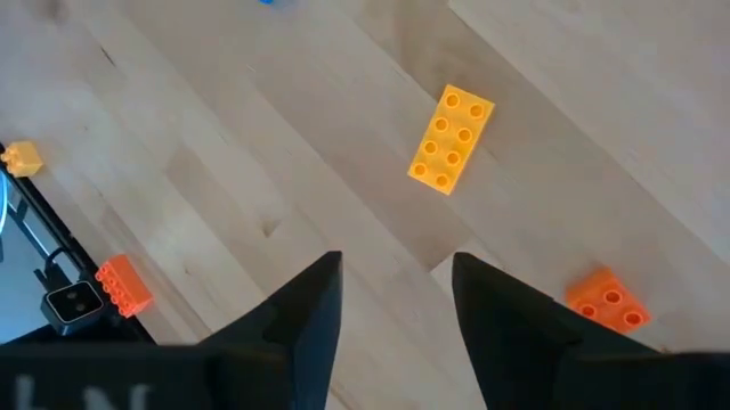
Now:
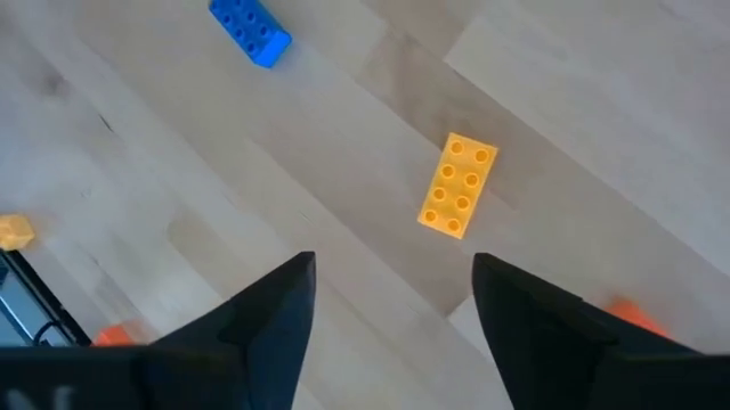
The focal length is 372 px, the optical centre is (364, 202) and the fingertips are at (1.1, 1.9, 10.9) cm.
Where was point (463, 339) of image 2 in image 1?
[444, 294]
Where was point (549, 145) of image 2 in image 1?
[547, 103]
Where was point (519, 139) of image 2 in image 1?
[518, 95]
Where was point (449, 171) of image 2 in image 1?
[443, 124]
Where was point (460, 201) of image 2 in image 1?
[451, 156]
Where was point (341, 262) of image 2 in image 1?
[331, 209]
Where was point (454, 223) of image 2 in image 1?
[443, 179]
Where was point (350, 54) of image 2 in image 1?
out of view
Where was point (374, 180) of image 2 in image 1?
[368, 129]
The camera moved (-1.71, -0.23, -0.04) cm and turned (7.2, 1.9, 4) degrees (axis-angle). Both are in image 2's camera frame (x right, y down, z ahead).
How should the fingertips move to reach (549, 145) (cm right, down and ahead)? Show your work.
Match in image 1: (547, 103)
Lens distortion: small
With the camera's turn undone = (547, 103) rotated by (-7.2, -1.9, -4) degrees = (522, 141)
Parallax in x = 522 - 549 = -27 px
Pixels from centre = 522 - 364 = 158 px
Depth = (focal length × move right - pixels from centre × move ahead) / parallax = (372 × (-1.71) - 158 × (-0.04)) / (-27) = (-636.12 - (-6.32)) / (-27) = -629.8 / (-27) = 23.3 cm
Right of the camera = (x - centre x) × depth / focal length = (549 - 364) × 23.3 / 372 = 11.6 cm
Down from the camera = (y - centre y) × depth / focal length = (145 - 202) × 23.3 / 372 = -3.6 cm
From the fingertips = (right, down, depth) - fingertips = (11.6, -3.6, 23.3) - (1.1, 1.9, 10.9) = (10.5, -5.5, 12.4) cm
Would closing now pinch that exact spot? no
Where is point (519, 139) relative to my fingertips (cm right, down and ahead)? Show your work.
Match in image 1: (518, 95)
Lens distortion: small
With the camera's turn undone = (518, 95) rotated by (-7.2, -1.9, -4) degrees = (494, 136)
Parallax in x = 494 - 519 = -25 px
Pixels from centre = 494 - 364 = 130 px
Depth = (focal length × move right - pixels from centre × move ahead) / parallax = (372 × (-1.71) - 130 × (-0.04)) / (-25) = (-636.12 - (-5.2)) / (-25) = -630.92 / (-25) = 25.2 cm
Right of the camera = (x - centre x) × depth / focal length = (519 - 364) × 25.2 / 372 = 10.5 cm
Down from the camera = (y - centre y) × depth / focal length = (139 - 202) × 25.2 / 372 = -4.3 cm
From the fingertips = (right, down, depth) - fingertips = (10.5, -4.3, 25.2) - (1.1, 1.9, 10.9) = (9.4, -6.2, 14.3) cm
Would closing now pinch that exact spot? no
